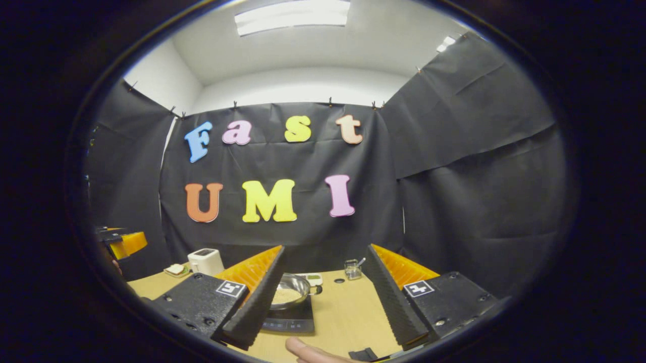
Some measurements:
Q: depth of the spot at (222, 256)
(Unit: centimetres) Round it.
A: Around 88 centimeters.
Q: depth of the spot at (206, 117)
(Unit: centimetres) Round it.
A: Around 104 centimeters.
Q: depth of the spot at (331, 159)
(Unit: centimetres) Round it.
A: Around 115 centimeters.
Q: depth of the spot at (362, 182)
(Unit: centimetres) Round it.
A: Around 113 centimeters.
